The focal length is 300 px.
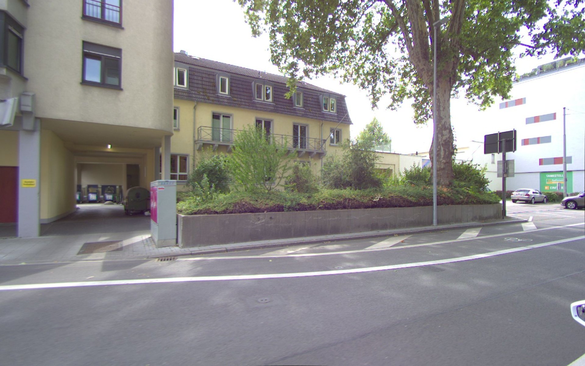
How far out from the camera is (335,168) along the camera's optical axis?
1660 centimetres

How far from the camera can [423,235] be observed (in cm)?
1070

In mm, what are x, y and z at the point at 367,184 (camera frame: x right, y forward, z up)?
(3354, 13805, 50)

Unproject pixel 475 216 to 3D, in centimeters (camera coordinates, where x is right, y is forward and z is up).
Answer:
(926, 1537, -155)

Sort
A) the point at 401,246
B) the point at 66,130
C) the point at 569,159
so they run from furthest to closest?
the point at 569,159, the point at 66,130, the point at 401,246

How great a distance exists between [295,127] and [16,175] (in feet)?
74.2

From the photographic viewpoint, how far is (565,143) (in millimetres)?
38209

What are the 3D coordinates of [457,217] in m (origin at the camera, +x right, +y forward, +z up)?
(7.90, 14.53, -1.50)

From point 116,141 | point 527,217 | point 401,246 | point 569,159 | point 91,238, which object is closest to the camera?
point 401,246

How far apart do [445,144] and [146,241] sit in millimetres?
14992

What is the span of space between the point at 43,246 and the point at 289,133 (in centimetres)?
2003

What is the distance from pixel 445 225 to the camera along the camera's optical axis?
13.1 metres

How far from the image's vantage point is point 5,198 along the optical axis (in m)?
11.3

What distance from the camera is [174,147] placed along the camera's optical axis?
21464 mm

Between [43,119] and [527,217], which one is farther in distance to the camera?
[527,217]

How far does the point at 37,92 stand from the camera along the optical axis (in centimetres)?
961

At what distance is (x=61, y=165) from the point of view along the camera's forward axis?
1433 cm

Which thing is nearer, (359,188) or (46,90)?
(46,90)

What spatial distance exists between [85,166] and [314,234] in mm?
30461

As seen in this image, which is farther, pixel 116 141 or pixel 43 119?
pixel 116 141

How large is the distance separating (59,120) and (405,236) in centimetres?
1244

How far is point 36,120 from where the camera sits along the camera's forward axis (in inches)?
380

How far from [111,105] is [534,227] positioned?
17.4 m
